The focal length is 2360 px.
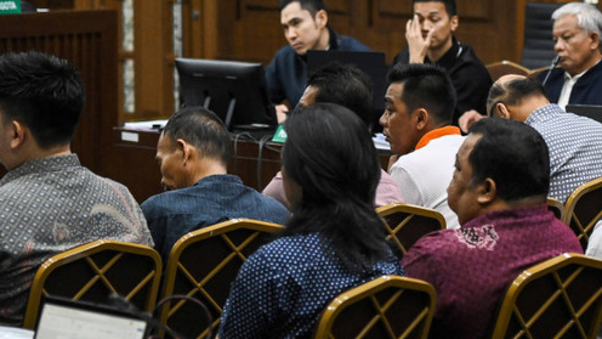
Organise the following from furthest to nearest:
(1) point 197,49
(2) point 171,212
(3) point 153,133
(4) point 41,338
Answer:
(1) point 197,49, (3) point 153,133, (2) point 171,212, (4) point 41,338

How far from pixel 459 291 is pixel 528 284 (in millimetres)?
133

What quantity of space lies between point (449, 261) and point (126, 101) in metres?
11.7

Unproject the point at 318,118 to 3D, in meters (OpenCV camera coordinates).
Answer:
(0.03, -0.09, 4.00)

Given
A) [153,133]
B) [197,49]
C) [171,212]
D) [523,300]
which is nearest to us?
[523,300]

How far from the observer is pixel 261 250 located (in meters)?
3.89

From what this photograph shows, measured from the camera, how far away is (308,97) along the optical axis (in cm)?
712

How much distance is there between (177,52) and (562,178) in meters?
8.52

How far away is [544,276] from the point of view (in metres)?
4.34

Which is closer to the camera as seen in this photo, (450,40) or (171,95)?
(450,40)

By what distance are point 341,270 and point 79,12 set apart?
21.4 feet

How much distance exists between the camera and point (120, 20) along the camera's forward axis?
15.8m

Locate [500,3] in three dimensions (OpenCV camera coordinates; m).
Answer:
(1.13, -0.95, 13.41)

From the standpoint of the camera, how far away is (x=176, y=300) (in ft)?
17.4

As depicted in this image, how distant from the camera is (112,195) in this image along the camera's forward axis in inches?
195

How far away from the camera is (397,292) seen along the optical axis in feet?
13.2

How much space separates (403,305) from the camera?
4081 mm

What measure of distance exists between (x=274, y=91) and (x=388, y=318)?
7.91m

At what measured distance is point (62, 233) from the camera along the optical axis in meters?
4.78

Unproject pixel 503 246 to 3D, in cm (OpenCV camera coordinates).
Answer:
(38, 14, 443)

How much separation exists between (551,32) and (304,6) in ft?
4.55

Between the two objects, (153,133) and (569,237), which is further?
(153,133)

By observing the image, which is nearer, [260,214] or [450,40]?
[260,214]
